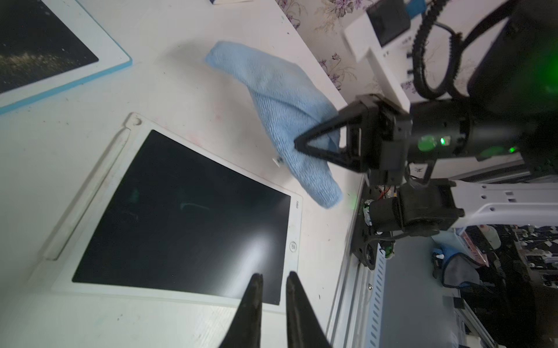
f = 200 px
What's the remaining forward stroke to the light blue cloth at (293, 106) (metres)?
0.155 metres.
For the fingers to point straight at the light blue cloth, how much horizontal and vertical travel is needed (metres)?
0.019 metres right, 0.051 metres up.
